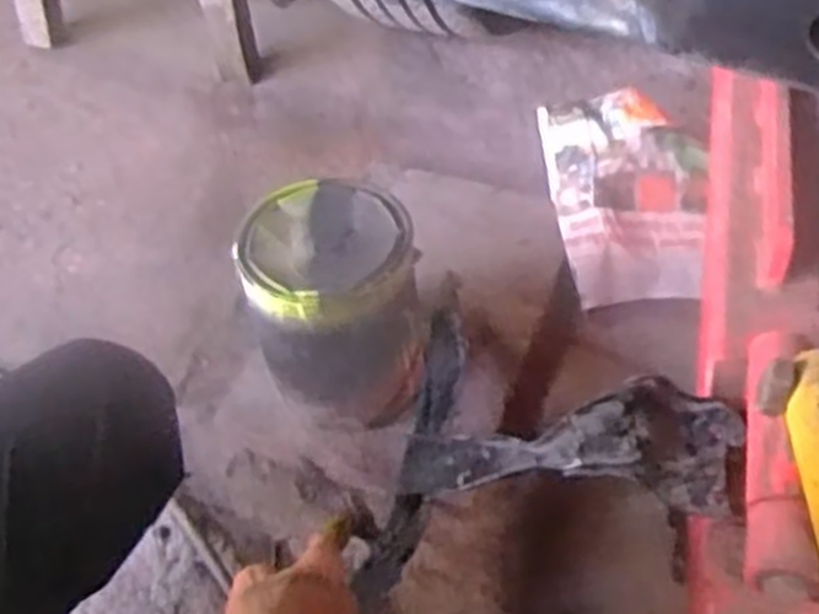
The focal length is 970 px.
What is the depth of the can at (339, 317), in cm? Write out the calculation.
Edges: (331, 177), (331, 425)
Actual size ≈ 24.6 cm
Size in pixels = 425 − 177 = 248 px
Depth = focal length × actual size ÷ size in pixels = 970 × 24.6 ÷ 248 = 96.2 cm
